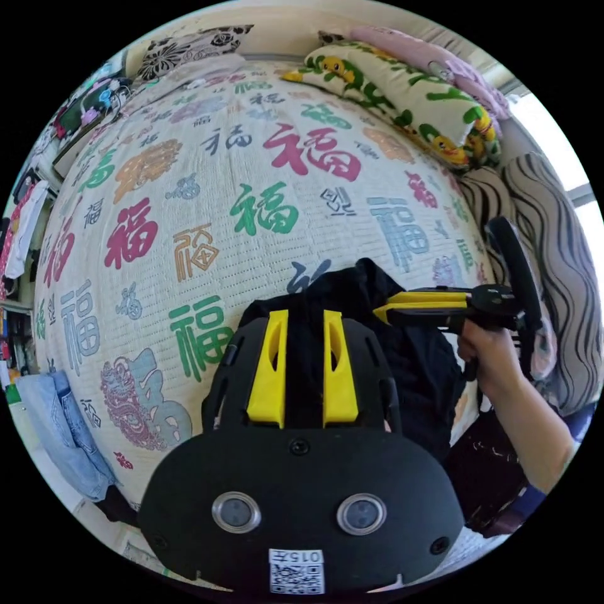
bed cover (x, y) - (207, 188)
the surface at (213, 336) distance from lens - 22.6 cm
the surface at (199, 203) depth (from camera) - 24.1 cm
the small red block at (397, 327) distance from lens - not in frame
